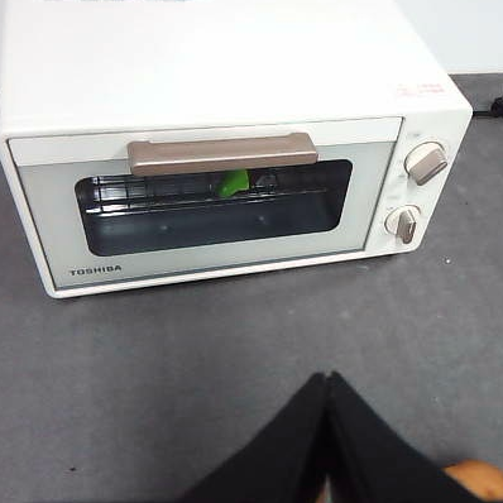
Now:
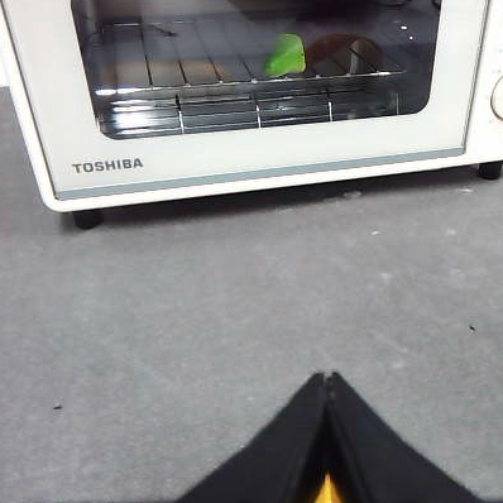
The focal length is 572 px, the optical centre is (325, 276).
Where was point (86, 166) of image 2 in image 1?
[79, 271]
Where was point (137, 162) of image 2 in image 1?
[117, 267]
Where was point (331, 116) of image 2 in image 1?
[264, 235]
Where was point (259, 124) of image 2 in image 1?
[210, 242]
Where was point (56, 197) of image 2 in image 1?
[56, 289]
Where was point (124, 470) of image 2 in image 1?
out of view
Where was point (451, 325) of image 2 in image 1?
hidden
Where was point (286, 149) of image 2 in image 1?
[229, 253]
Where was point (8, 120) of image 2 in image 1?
out of view
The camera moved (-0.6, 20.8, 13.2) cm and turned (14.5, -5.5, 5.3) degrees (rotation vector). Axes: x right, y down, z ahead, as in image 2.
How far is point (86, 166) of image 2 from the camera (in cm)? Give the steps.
Same point in image 1: (79, 271)
Lens distortion: small
Corrected for the turn = (79, 271) rotated by (-14.5, 5.5, -5.3) degrees = (142, 437)
Parallax in y = 437 - 166 = 271 px
Pixels from centre = 437 - 276 = 161 px
Depth = (focal length · move down - pixels from centre · move ahead) / parallax = (572 · 20.8 - 161 · 13.2) / 271 = (11897.6 - 2125.2) / 271 = 9772.4 / 271 = 36.1 cm
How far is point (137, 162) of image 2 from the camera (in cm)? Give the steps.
Same point in image 1: (117, 267)
Lens distortion: small
Corrected for the turn = (117, 267) rotated by (-14.5, 5.5, -5.3) degrees = (179, 429)
Parallax in y = 429 - 162 = 267 px
Pixels from centre = 429 - 276 = 153 px
Depth = (focal length · move down - pixels from centre · move ahead) / parallax = (572 · 20.8 - 153 · 13.2) / 267 = (11897.6 - 2019.6) / 267 = 9878 / 267 = 37.0 cm
